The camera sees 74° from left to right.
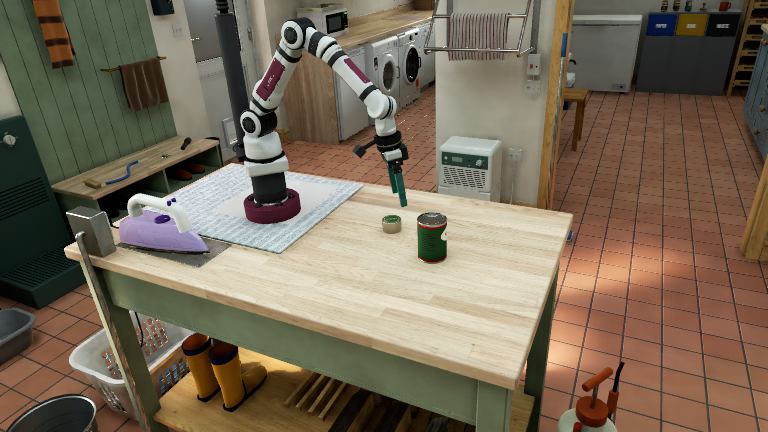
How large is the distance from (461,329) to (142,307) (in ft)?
3.167

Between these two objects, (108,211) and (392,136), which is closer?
(392,136)

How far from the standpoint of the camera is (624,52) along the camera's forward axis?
5883 millimetres

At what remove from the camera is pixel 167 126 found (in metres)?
3.791

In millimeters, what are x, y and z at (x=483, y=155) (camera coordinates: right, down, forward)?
(583, -355, 2996)

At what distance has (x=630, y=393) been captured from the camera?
80.25 inches

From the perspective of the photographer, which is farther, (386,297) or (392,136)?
(392,136)

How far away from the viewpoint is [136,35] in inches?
135.59

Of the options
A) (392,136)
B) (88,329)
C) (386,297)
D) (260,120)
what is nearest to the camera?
(386,297)

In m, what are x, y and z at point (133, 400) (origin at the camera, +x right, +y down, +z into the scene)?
(-0.852, 0.628, 1.739)

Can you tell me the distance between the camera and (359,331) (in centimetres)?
107.4

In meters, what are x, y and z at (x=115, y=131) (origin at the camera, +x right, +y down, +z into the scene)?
(-1.794, -0.565, 3.416)

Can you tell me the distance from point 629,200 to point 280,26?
3.387m

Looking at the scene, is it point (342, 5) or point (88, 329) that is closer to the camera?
point (88, 329)

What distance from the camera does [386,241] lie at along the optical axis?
1409 mm

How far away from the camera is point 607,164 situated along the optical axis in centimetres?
418.8

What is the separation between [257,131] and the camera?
4.697 ft

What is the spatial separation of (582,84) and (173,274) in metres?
5.997

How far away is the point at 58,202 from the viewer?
311.9 centimetres

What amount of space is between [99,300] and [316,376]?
0.797 meters

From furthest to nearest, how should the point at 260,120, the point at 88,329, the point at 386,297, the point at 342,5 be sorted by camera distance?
the point at 342,5 > the point at 88,329 > the point at 260,120 > the point at 386,297

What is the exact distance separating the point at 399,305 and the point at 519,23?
2271 mm

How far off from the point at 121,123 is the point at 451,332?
3.179 m
